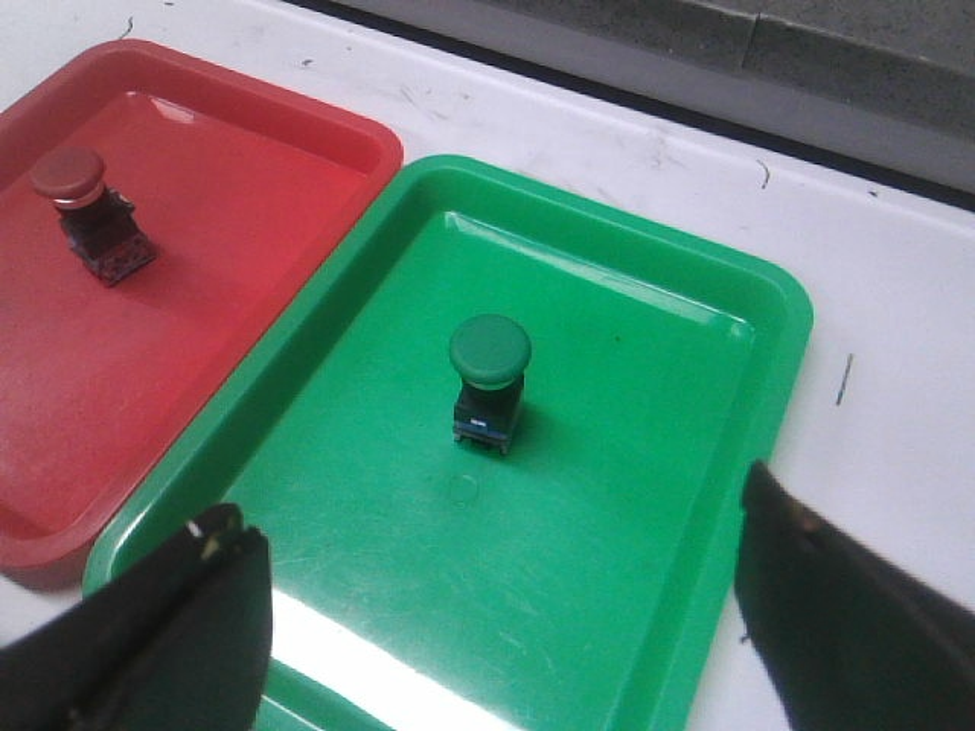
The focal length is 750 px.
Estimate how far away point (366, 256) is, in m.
0.439
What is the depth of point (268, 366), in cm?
39.1
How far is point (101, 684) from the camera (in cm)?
7.2
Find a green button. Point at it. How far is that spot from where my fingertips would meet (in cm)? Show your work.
Where the fingertips would meet: pixel (502, 553), depth ≈ 11.7 cm
Green button: pixel (489, 346), depth ≈ 34.1 cm
Forward = object depth - fingertip depth = 34.1 - 11.7 = 22.4 cm
Right of the fingertips ≈ 0.0 cm
Down from the fingertips ≈ -3.2 cm
Total distance = sqrt(forward^2 + right^2 + down^2) = sqrt(22.4^2 + 0.0^2 + (-3.2)^2) = 22.6 cm
